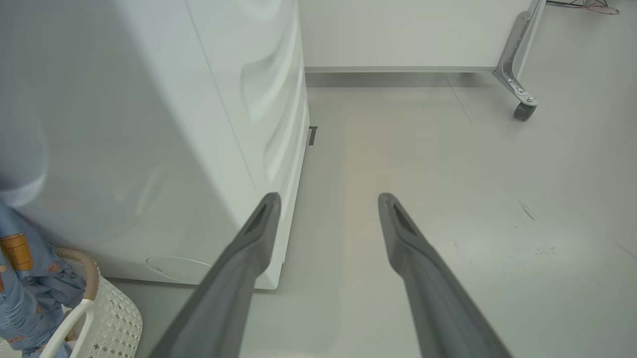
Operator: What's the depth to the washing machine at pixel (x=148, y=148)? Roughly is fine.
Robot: 17 cm.
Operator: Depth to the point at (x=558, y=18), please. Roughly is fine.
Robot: Around 140 cm.
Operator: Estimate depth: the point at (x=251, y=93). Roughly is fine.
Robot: Estimated at 25 cm.
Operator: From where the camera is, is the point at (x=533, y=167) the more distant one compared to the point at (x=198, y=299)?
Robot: Yes
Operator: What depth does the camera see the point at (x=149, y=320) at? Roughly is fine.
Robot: Roughly 35 cm.
